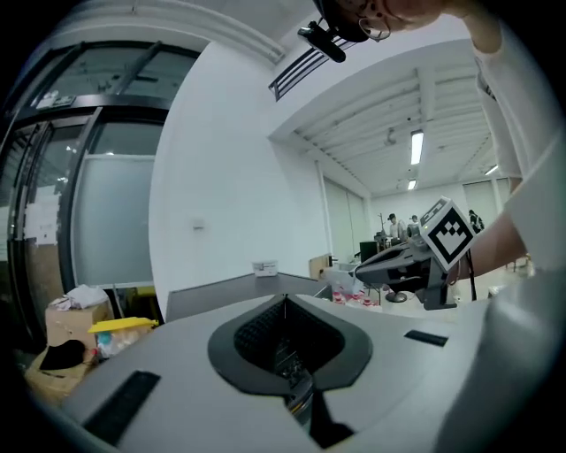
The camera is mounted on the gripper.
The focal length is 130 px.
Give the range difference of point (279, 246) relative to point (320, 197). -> About -0.73 m
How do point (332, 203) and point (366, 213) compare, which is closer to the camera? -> Point (332, 203)
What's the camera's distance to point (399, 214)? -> About 3.62 m
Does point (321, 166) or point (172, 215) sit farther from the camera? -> Point (321, 166)
